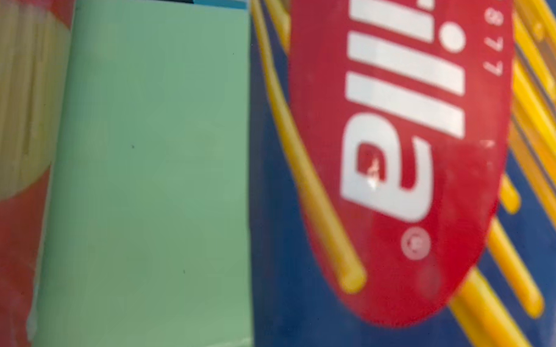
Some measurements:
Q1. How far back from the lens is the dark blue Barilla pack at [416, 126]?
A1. approx. 5.3 cm

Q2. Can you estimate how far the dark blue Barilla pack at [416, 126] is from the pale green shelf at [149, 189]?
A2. approx. 19.3 cm

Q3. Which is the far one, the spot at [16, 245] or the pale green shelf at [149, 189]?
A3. the pale green shelf at [149, 189]

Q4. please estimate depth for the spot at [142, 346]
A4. approx. 20.0 cm

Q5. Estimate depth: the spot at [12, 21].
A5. approx. 23.1 cm

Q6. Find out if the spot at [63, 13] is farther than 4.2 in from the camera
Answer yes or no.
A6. yes

